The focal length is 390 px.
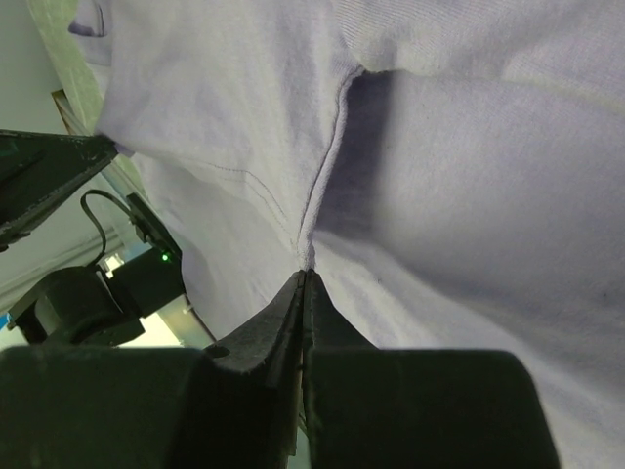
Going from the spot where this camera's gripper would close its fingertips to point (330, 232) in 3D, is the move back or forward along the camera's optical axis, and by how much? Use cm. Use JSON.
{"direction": "forward", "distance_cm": 2.6}

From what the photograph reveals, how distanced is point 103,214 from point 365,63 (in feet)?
2.25

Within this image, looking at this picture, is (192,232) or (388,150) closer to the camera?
(388,150)

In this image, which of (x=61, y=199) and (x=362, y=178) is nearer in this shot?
(x=362, y=178)

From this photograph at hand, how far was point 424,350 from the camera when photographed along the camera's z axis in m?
0.03

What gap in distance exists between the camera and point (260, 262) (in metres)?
0.27

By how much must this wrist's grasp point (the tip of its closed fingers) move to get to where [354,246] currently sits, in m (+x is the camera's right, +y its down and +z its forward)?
(0.021, -0.012, 0.020)

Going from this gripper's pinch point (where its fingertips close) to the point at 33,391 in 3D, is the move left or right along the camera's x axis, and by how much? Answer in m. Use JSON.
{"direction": "left", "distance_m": 0.019}

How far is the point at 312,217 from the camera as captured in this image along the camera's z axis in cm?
13.8

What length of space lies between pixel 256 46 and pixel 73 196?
624 millimetres

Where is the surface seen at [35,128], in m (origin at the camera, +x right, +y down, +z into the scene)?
(-0.387, -0.141, 0.517)

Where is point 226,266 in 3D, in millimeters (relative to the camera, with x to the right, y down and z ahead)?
(-80, 29, 327)

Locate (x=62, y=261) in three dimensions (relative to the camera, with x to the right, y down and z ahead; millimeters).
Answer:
(-451, 51, 664)

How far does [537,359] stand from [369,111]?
100mm

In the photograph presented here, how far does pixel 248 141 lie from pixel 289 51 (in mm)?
52

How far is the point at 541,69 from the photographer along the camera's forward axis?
3.21 inches

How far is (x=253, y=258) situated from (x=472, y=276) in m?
0.17

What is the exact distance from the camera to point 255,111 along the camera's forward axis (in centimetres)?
15.6

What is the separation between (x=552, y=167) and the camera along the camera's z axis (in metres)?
0.09

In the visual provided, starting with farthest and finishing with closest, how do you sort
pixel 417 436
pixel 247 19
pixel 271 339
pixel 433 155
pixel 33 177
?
pixel 33 177 > pixel 247 19 > pixel 433 155 > pixel 271 339 > pixel 417 436

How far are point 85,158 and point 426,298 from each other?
21.3cm

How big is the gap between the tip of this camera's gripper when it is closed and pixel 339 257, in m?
0.03

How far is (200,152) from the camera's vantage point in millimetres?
195

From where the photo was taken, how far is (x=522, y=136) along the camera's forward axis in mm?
94

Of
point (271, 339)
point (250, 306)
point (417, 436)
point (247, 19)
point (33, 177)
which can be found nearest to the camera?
point (417, 436)

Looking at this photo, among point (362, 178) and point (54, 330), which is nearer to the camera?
point (362, 178)

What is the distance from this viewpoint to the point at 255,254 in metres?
0.27
